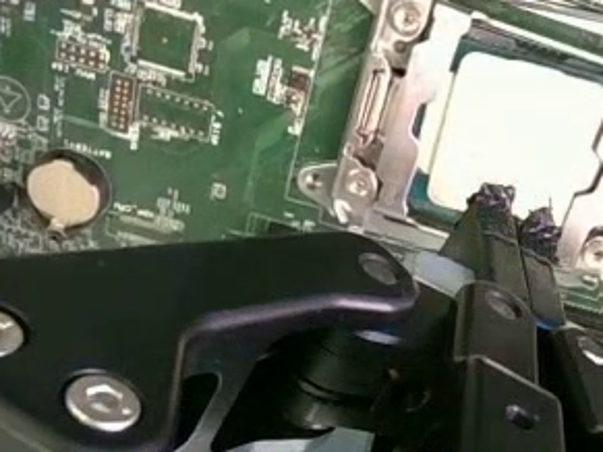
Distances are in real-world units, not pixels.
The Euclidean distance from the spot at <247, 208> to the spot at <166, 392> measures 6.5in.
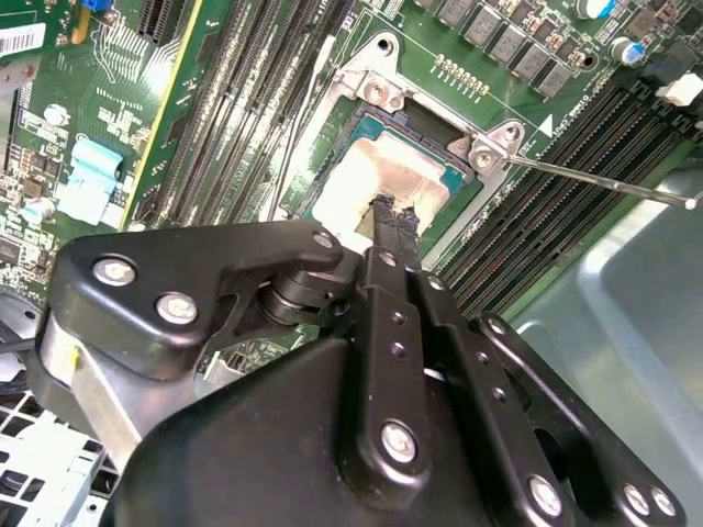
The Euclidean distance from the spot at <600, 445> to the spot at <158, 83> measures 6.7in.
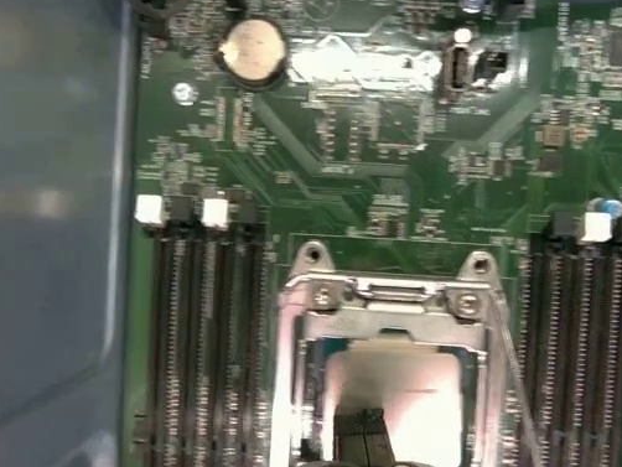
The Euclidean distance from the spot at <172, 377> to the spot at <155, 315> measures 0.9in.
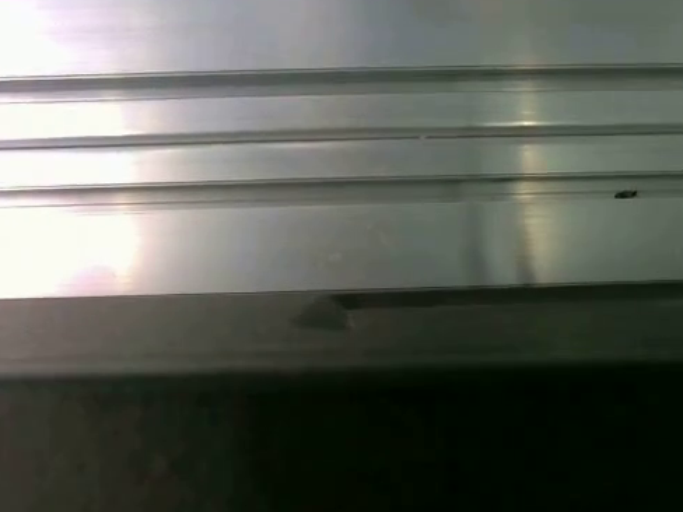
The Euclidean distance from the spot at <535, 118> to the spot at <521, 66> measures 0.8in.
